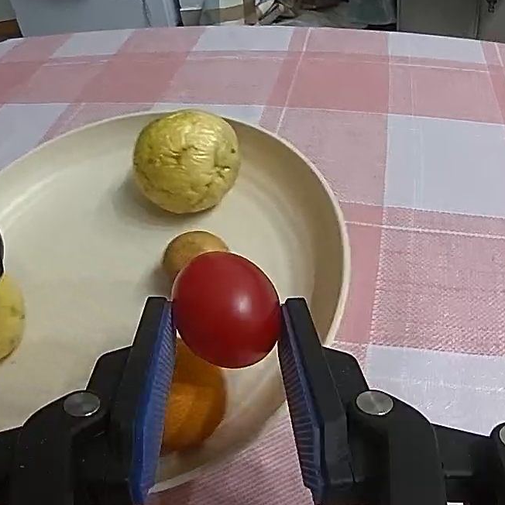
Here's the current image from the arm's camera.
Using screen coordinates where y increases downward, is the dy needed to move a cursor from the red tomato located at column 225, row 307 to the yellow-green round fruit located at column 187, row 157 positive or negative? negative
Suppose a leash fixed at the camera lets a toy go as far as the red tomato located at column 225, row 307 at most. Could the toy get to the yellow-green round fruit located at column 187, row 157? no
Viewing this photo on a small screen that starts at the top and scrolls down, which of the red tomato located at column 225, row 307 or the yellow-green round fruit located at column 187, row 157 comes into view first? the yellow-green round fruit
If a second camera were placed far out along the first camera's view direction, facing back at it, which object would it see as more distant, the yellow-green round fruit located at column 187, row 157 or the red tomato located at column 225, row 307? the red tomato
